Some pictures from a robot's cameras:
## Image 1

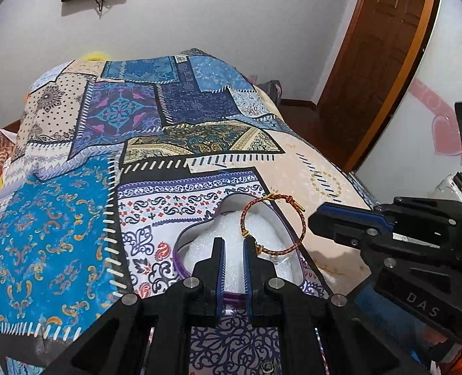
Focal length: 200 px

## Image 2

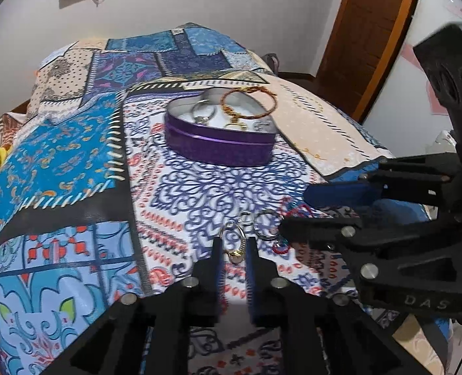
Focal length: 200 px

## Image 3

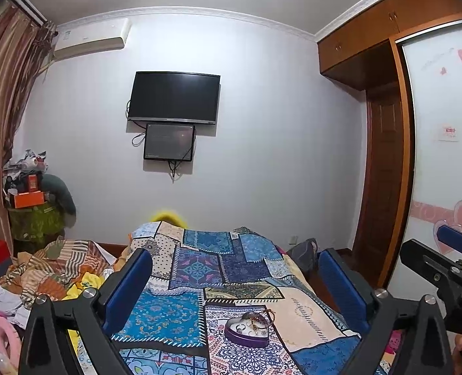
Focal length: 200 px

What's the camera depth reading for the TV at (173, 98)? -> 145.3 cm
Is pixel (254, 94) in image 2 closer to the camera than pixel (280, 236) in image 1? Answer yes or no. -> no
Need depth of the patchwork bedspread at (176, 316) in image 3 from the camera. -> 42.1 cm
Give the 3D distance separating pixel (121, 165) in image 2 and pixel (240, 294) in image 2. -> 14.4 cm
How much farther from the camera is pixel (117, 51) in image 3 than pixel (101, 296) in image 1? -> 121.7 cm
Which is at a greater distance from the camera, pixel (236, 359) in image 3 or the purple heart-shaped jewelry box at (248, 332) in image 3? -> the purple heart-shaped jewelry box at (248, 332) in image 3
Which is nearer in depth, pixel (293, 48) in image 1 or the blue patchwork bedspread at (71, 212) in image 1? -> the blue patchwork bedspread at (71, 212) in image 1
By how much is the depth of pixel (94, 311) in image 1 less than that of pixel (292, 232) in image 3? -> 180.3 cm
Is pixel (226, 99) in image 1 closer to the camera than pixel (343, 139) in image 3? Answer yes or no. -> yes
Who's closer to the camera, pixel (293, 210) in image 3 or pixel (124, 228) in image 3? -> pixel (124, 228) in image 3
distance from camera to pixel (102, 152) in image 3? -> 144.8 cm
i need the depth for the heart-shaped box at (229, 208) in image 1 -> 18.1 cm
